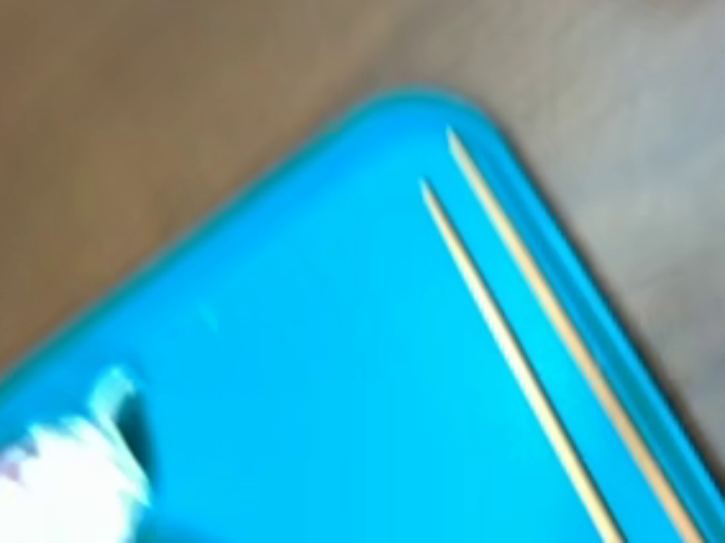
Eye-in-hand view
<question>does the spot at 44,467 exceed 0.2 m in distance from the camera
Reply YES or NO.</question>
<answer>YES</answer>
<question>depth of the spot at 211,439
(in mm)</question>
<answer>around 429 mm</answer>
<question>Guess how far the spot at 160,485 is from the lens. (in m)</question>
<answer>around 0.445 m</answer>
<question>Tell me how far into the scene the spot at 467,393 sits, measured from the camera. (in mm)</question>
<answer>around 368 mm</answer>
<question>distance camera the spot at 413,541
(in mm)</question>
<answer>around 384 mm</answer>
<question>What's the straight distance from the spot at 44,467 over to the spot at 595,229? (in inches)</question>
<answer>around 12.1 in</answer>
